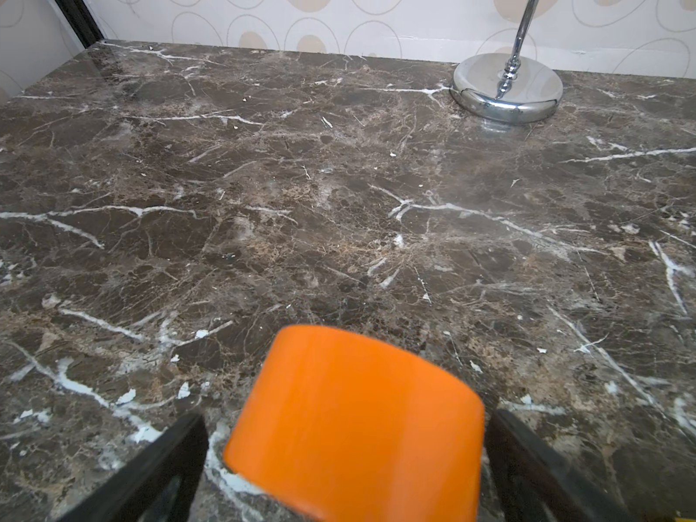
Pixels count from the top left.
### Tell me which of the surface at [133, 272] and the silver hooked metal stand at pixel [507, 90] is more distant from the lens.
silver hooked metal stand at pixel [507, 90]

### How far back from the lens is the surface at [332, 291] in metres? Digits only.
0.248

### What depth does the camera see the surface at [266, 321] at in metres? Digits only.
0.233

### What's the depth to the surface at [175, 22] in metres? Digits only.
0.537

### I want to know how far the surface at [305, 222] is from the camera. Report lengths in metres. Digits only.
0.290

